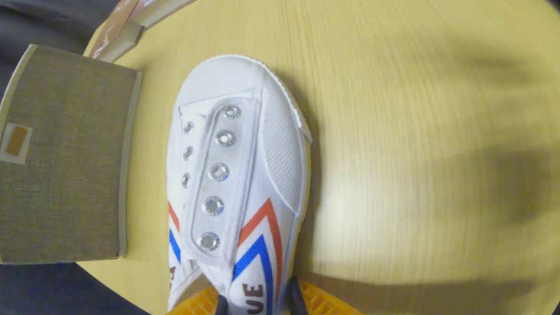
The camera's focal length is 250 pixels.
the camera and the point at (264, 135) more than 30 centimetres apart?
No
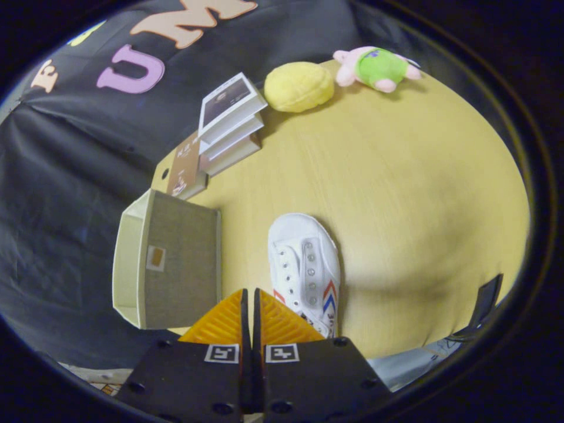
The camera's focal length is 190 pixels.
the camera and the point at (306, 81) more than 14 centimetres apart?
Yes
